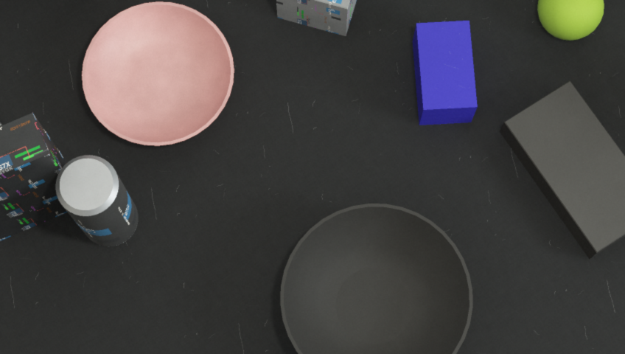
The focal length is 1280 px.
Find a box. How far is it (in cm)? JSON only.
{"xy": [573, 165], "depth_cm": 118.0}
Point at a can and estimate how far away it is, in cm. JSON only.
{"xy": [97, 200], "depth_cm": 106.8}
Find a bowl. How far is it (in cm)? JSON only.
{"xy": [158, 73], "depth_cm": 123.3}
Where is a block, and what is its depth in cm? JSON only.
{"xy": [444, 72], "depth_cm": 118.7}
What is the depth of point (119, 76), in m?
1.232
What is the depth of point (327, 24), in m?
1.231
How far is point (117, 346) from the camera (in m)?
1.170
